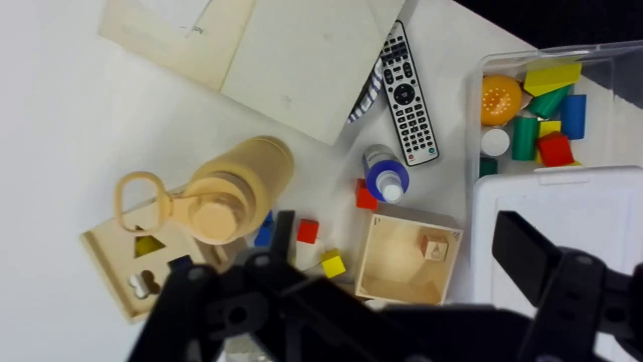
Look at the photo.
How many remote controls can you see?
Just one
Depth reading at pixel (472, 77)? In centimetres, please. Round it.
About 53 centimeters from the camera.
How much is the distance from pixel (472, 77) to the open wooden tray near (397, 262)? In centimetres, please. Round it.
Somewhere around 31 centimeters.
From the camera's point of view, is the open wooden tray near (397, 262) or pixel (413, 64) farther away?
It's the open wooden tray near (397, 262).
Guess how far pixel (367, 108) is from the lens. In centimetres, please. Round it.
52 centimeters, roughly.
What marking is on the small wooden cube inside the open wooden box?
It has a reddish border with a letter on its face.
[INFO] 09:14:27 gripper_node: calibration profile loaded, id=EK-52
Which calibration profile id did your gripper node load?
EK-52
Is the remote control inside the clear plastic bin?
No, it isn't
